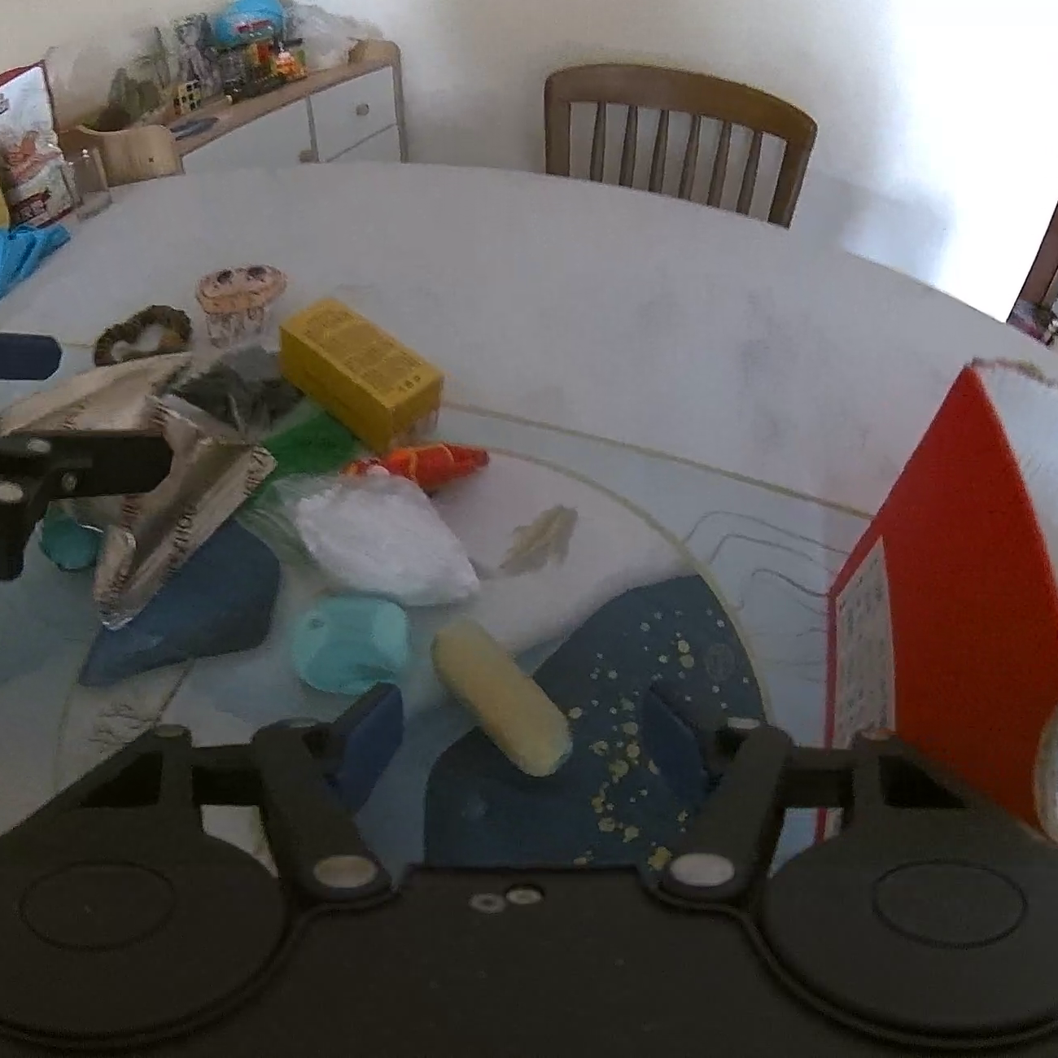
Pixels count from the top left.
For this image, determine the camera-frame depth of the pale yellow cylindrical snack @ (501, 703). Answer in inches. 6.3
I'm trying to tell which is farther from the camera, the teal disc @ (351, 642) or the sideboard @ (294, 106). sideboard
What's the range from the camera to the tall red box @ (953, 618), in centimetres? 11.4
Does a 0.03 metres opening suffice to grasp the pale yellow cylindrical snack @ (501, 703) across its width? yes
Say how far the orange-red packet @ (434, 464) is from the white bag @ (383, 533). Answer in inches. 1.5
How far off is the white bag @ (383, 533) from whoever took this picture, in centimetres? 19.0
